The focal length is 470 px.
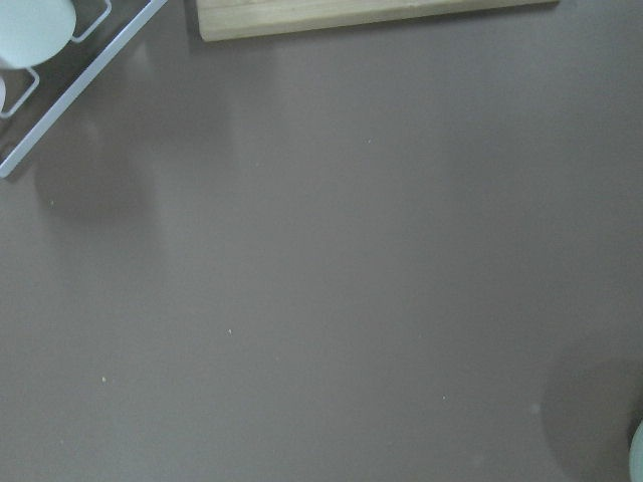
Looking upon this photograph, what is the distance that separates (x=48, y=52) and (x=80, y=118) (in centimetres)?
9.0

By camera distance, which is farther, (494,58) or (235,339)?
(494,58)

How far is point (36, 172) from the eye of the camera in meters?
0.401

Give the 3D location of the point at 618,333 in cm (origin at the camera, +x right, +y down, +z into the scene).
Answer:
(25.7, 7.8, 40.4)

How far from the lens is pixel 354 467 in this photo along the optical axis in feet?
1.272

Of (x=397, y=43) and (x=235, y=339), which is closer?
(x=235, y=339)

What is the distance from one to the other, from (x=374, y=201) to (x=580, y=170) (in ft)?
0.611

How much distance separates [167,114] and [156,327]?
18.4 centimetres

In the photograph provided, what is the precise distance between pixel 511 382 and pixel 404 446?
10.6cm

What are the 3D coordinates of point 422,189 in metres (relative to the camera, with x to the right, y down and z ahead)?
(0.088, -0.048, 0.409)

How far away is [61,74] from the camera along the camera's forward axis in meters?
0.403

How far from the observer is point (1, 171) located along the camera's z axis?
1.284 ft

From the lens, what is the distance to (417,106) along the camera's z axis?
415 millimetres

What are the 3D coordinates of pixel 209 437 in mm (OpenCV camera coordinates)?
(-93, 160, 387)

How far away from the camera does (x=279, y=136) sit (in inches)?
16.11

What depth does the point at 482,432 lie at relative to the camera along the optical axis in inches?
15.48

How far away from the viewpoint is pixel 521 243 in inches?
16.05

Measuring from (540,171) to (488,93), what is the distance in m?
0.083

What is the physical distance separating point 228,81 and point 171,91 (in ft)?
0.166

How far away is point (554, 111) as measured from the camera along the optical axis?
1.372ft
